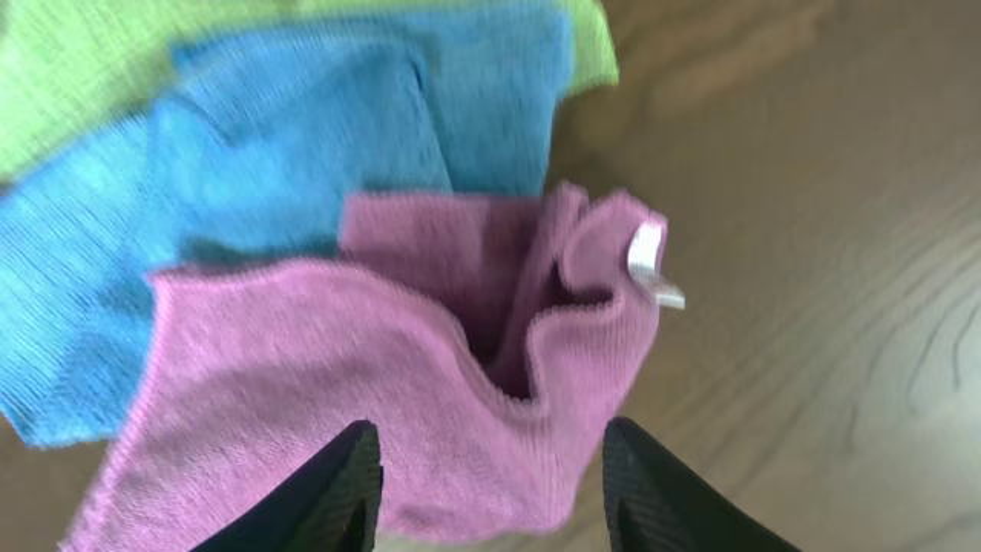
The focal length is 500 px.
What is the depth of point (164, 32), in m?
0.169
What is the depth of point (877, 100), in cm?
24.7
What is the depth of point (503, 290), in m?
0.192
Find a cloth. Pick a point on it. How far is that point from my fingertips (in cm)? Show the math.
Where the fingertips would meet: at (484, 456), depth ≈ 9.5 cm
Cloth: at (308, 345), depth ≈ 18.4 cm
Ahead = object depth - fingertip depth = 18.4 - 9.5 = 8.9 cm
Right of the fingertips ≈ -6.5 cm
Down from the fingertips ≈ -0.8 cm
Total distance = √(ahead² + right² + down²) = √(8.9² + (-6.5)² + (-0.8)²) = 11.0 cm
